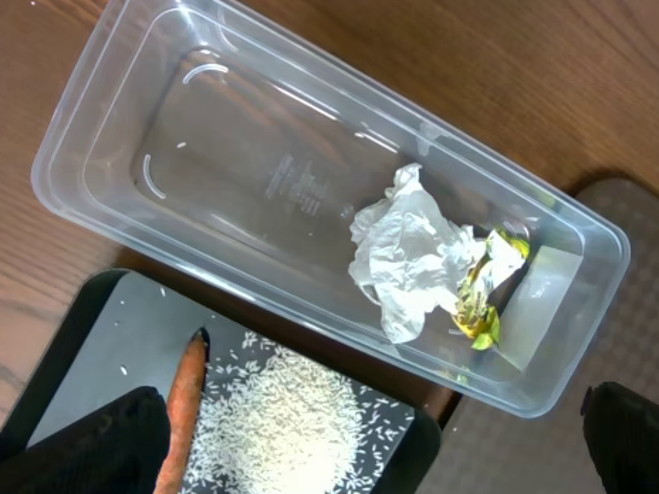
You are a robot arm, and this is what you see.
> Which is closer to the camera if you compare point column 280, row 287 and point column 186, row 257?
Point column 186, row 257.
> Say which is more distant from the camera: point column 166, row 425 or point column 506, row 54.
Point column 506, row 54.
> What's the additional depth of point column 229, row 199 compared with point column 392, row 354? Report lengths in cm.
6.2 centimeters.
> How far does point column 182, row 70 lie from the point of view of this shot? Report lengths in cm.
32.1 centimeters.
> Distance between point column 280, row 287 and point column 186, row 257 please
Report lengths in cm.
10.1 centimeters.
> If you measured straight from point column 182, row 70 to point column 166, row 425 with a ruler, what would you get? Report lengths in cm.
27.8 centimeters.
